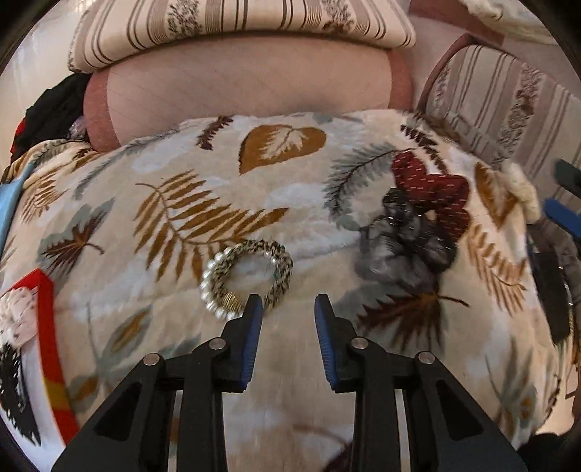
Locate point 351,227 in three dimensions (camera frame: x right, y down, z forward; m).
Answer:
(0.062, -0.015, 0.216)

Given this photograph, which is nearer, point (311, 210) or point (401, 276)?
point (401, 276)

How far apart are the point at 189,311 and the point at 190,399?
12.0 cm

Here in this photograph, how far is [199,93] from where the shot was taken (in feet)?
1.07

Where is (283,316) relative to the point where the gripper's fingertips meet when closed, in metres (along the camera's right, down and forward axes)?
(-0.004, 0.020, 0.033)

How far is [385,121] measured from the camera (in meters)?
0.39

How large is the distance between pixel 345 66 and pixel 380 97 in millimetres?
117

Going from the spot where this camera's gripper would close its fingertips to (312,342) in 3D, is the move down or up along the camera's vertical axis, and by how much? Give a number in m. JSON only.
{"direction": "down", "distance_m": 0.038}

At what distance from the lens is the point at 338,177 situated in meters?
0.26

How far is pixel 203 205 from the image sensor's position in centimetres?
21.9

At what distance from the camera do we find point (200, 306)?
0.16 metres

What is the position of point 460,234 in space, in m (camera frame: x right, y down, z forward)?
(0.161, -0.009, 0.165)

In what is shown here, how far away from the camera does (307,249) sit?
198 mm

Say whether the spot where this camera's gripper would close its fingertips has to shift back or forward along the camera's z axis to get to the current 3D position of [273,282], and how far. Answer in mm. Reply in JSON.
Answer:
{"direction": "forward", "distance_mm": 46}

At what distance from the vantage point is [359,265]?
19.3cm

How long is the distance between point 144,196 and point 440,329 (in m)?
0.34

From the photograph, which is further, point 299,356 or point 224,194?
point 224,194

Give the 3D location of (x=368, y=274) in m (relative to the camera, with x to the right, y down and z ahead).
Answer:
(0.070, 0.028, 0.187)

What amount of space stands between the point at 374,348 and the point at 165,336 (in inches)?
5.89

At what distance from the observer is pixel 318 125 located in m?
0.35

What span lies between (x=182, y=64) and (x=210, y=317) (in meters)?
0.43

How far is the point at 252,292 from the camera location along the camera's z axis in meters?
0.17

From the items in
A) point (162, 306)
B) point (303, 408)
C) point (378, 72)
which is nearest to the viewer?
point (303, 408)

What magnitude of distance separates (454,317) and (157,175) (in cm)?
37.7

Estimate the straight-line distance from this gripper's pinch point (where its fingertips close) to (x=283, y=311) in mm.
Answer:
39

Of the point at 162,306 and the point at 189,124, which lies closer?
the point at 162,306

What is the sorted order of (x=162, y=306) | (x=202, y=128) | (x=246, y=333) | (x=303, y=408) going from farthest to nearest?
(x=202, y=128), (x=162, y=306), (x=303, y=408), (x=246, y=333)
